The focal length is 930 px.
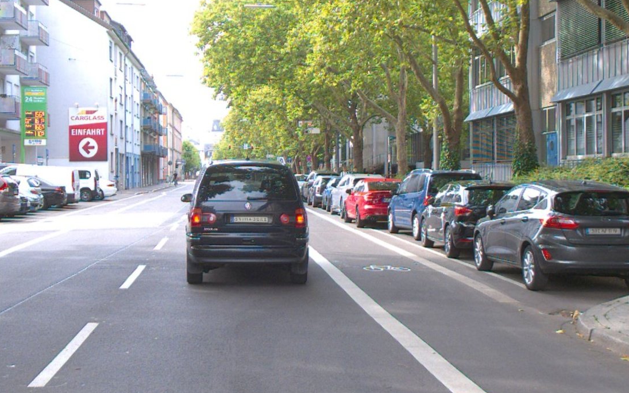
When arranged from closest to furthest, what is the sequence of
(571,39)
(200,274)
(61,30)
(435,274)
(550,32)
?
1. (200,274)
2. (435,274)
3. (571,39)
4. (550,32)
5. (61,30)

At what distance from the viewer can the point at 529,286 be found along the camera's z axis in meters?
13.5

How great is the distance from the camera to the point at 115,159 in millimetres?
78769

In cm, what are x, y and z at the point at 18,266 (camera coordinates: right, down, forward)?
(-509, 116, 1562)

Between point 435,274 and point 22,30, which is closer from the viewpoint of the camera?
point 435,274

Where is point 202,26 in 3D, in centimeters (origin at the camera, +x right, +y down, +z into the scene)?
(-583, -845, 4792)

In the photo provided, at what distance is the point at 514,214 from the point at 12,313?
7562 mm

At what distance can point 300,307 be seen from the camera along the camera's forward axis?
1131 cm

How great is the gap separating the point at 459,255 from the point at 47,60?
59534 mm

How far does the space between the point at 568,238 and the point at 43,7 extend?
65.3 metres

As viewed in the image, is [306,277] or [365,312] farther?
[306,277]

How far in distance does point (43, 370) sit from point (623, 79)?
1053 inches

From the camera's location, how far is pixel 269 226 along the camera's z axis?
12.4 m

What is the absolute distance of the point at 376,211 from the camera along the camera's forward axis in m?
27.2

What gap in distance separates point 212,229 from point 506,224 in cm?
494

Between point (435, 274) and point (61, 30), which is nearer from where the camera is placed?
point (435, 274)

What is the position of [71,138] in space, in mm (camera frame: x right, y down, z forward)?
(-19104, -4382, 71746)

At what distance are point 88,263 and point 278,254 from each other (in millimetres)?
5208

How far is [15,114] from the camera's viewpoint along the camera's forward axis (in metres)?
56.0

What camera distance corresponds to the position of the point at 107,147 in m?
72.1

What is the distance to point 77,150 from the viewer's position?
71804 millimetres

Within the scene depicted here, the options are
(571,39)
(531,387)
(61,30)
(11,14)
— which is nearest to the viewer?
(531,387)

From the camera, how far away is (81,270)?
49.2ft
